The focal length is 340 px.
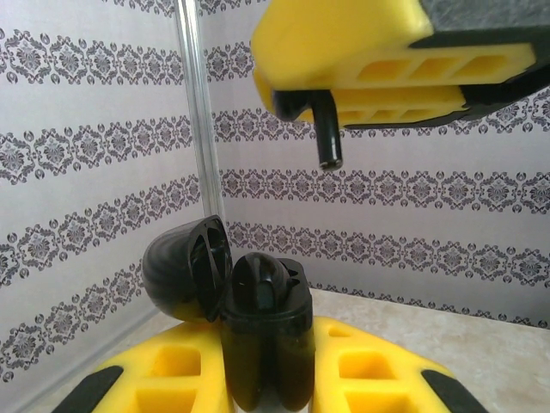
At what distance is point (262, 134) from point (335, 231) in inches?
10.32

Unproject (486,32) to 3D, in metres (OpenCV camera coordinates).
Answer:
(0.041, -0.033, 0.063)

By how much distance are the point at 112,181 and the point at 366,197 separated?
0.484m

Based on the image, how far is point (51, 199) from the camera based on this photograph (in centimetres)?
51.8

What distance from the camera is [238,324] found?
6.4 centimetres

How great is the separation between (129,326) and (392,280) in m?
0.538

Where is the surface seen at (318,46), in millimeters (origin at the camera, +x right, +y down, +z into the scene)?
(11, -36, 74)

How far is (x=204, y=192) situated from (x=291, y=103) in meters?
0.762

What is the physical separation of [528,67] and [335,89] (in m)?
0.044

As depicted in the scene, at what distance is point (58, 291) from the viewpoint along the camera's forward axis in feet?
1.749

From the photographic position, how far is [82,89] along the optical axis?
550mm

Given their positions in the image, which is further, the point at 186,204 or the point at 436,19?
the point at 186,204

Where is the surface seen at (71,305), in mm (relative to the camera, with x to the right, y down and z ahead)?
(-327, 158, 554)

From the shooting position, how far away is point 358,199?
0.683m

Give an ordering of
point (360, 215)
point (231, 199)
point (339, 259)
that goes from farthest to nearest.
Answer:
1. point (231, 199)
2. point (339, 259)
3. point (360, 215)

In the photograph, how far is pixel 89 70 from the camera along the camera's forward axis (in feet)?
1.829

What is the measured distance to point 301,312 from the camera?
6.5 centimetres

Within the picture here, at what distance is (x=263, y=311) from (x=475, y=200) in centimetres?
63.3

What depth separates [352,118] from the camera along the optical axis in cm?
11.1

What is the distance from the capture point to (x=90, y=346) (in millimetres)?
586

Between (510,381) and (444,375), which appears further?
(510,381)

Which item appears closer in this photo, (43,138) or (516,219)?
(43,138)

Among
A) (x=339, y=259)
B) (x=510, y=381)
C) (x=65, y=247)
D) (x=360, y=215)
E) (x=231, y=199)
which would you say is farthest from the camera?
(x=231, y=199)
